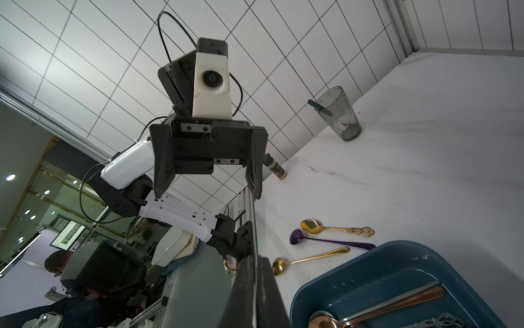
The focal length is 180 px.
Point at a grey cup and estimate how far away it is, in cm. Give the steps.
Position in the image: (338, 113)
Endpoints: (326, 122), (352, 108)
Size in the image = sqrt((352 - 326)**2 + (122 - 108)**2) = 30 px
True size ~ 7.8 cm
Distance = focal length * true size / size in the image = 180 * 7.8 / 30 = 46.8 cm
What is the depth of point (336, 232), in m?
0.41
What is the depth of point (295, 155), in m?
0.71
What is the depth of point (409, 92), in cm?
49.4
